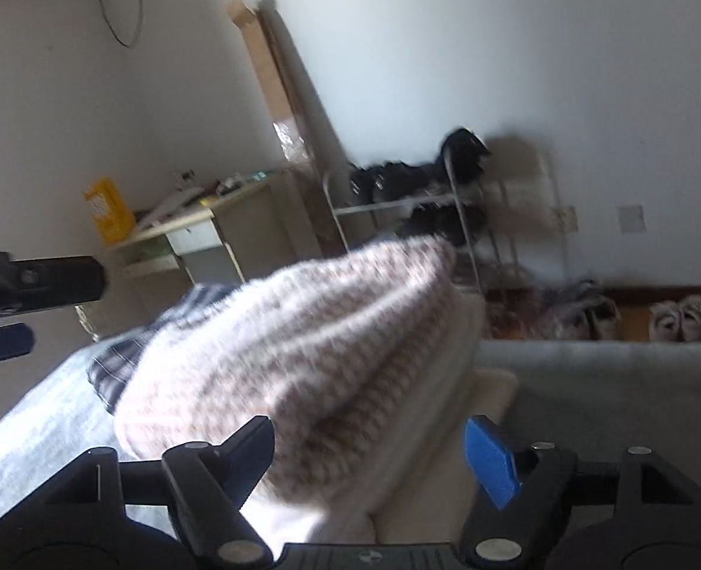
Judging by eye, the bed near [670, 405] is 0.33 metres from the camera.
Judging by eye, the shoe rack near [446, 210] is 1.28 metres from the camera.
Judging by eye, point [66, 212] is 1.61 metres from the camera.
Judging by eye, point [204, 246] is 1.43 metres from the camera.
Judging by eye, point [638, 304] is 1.21 metres from the camera.
